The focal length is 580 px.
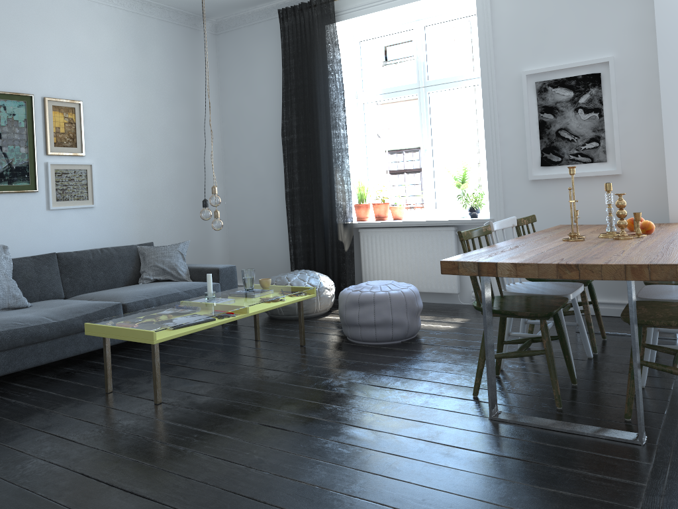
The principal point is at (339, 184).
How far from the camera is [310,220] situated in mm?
5853

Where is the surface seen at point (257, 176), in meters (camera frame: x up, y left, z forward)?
(0.09, 0.89, 6.43)

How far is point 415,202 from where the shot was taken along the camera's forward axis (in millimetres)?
5896

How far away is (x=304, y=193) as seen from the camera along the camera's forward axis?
5891 millimetres

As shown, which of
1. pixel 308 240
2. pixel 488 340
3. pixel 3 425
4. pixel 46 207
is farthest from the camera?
pixel 308 240

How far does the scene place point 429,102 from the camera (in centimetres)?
580

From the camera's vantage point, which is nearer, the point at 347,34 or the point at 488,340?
the point at 488,340

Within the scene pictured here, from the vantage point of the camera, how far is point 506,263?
96.3 inches

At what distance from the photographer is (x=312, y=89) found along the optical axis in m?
5.82

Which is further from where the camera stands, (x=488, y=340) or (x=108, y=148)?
(x=108, y=148)

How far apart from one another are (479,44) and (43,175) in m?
3.87

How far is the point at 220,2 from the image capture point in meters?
6.01

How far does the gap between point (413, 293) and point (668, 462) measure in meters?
2.13

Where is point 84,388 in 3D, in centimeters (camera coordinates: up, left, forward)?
(-119, 148, 340)

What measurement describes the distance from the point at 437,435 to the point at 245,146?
457 cm

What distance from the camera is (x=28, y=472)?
234 centimetres

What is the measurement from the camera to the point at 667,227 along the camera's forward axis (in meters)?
3.68

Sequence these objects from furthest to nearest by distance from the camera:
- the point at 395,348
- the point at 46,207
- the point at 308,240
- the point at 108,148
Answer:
the point at 308,240, the point at 108,148, the point at 46,207, the point at 395,348

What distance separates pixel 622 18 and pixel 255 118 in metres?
3.71

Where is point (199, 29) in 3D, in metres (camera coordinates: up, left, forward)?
(1.74, 1.56, 6.52)

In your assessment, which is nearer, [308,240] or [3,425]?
[3,425]

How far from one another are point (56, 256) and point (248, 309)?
6.62 feet

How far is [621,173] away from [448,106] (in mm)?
1815
